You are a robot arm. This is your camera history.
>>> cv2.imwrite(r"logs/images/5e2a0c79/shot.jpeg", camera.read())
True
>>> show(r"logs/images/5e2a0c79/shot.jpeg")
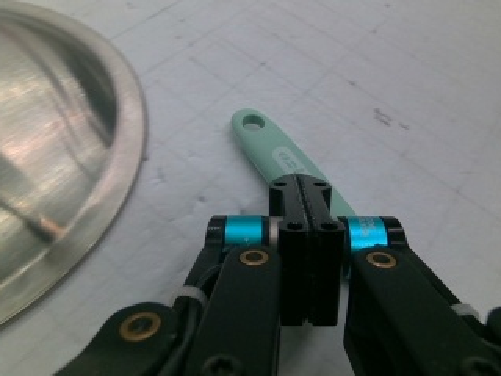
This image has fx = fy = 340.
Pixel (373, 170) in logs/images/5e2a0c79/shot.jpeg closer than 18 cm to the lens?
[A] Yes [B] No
A
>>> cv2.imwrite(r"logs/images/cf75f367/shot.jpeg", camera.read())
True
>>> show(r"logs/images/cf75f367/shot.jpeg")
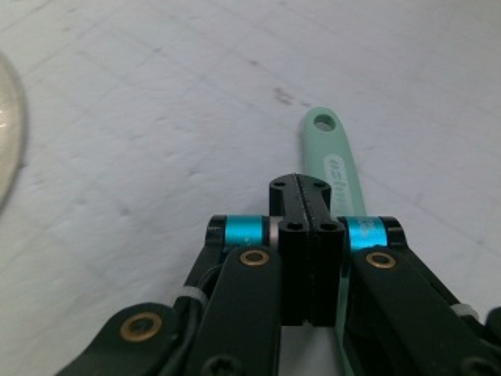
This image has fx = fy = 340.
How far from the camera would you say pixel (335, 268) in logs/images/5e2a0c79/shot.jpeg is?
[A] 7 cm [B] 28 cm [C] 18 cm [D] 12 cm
A
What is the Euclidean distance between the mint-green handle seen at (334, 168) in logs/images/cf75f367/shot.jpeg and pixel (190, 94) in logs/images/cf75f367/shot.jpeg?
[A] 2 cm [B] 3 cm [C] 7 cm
C
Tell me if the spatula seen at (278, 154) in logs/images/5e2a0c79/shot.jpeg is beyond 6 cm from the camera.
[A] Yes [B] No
A
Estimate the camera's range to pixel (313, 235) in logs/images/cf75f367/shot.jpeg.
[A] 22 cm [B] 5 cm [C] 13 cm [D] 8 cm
D
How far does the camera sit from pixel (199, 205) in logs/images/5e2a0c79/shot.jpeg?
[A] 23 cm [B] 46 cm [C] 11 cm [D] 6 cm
C
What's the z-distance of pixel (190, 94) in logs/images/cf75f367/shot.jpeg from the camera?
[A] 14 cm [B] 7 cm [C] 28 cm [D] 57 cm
A
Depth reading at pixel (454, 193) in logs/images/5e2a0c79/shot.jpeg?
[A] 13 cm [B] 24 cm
A
